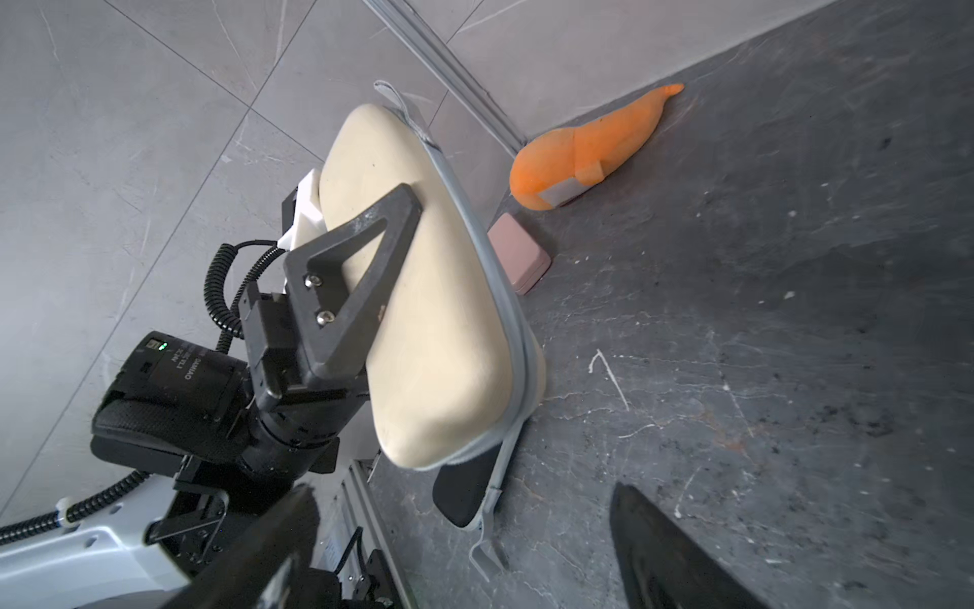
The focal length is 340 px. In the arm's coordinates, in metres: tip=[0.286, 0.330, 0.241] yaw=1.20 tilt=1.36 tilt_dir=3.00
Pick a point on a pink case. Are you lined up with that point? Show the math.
Pink case: at (520, 252)
Going straight down, the gripper lands at: (743, 600)
Offset right in the picture ≈ -0.093 m
Offset up in the picture ≈ 0.377 m
Picture right, in the arm's axes = (cos(yaw), sin(yaw)) = (cos(1.20), sin(1.20)) = (0.362, 0.932)
Picture up, in the arm's axes = (-sin(yaw), cos(yaw)) = (-0.932, 0.362)
Move = offset right · picture right + offset up · picture up = -0.093 · (0.362, 0.932) + 0.377 · (-0.932, 0.362) = (-0.385, 0.050) m
Goal = tip + move = (0.286, 0.330) + (-0.385, 0.050) = (-0.099, 0.380) m
Length of the move = √((-0.385)² + 0.050²) = 0.388 m
Lined up (within 0.02 m)? 0.388 ≥ 0.02, so no
